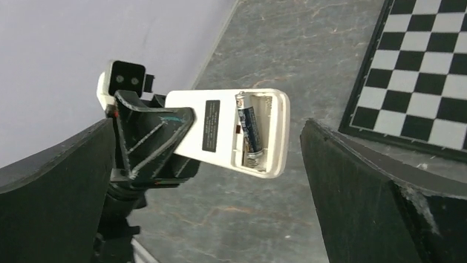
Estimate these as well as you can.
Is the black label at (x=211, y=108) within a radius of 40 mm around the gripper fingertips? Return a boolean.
False
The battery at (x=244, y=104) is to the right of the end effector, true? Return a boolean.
True
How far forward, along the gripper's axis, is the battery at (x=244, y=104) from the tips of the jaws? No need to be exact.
4 cm
